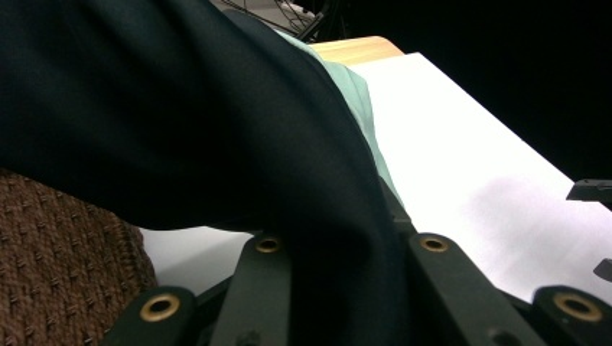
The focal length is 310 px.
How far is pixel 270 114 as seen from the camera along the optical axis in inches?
2.72

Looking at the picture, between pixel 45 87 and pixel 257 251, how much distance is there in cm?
6.6

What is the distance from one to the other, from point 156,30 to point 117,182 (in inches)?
1.71

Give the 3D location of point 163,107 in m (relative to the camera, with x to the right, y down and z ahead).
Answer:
(-0.036, -0.017, 0.079)

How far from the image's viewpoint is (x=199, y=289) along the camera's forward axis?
26.2 centimetres

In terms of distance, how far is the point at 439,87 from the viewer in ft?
1.84

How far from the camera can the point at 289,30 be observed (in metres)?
1.74

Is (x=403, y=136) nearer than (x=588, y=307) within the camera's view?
No

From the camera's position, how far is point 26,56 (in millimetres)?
76

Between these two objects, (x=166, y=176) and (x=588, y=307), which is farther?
(x=166, y=176)

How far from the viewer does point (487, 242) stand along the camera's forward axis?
0.37m

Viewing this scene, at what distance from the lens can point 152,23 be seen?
0.07 metres

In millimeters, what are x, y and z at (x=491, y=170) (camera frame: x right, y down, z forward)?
(269, -4, 453)

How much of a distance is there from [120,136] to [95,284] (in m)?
0.21

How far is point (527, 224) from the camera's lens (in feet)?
1.33

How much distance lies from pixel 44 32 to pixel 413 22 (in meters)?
1.23

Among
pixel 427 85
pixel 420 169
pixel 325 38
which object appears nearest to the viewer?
pixel 420 169

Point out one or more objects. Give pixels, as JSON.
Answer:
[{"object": "dark cloth", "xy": [218, 121]}]
